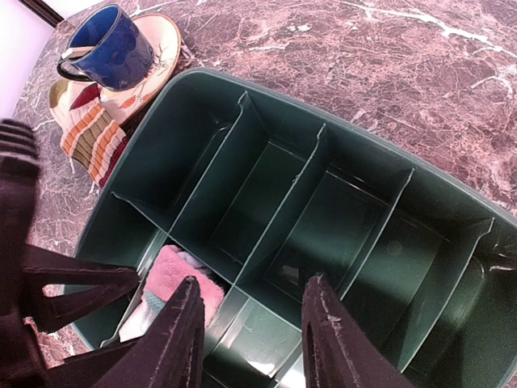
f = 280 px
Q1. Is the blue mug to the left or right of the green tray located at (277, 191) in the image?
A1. left

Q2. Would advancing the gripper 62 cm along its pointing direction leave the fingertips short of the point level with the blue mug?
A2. No.

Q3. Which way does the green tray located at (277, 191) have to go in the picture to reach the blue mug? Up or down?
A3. up

